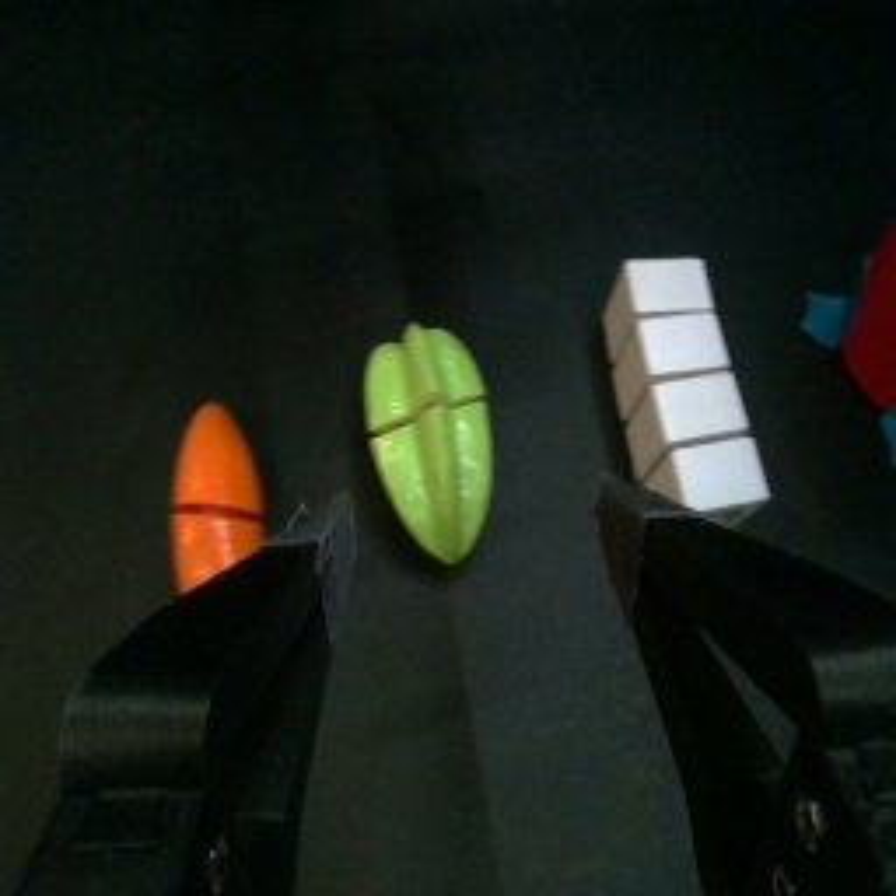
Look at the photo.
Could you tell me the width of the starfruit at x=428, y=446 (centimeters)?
4.8 centimeters
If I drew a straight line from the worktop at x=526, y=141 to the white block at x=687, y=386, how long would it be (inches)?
6.0 inches
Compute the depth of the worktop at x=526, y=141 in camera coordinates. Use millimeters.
315 millimeters
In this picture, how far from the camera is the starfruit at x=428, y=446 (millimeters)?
215 millimeters
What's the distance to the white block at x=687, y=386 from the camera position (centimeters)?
22.8 centimeters
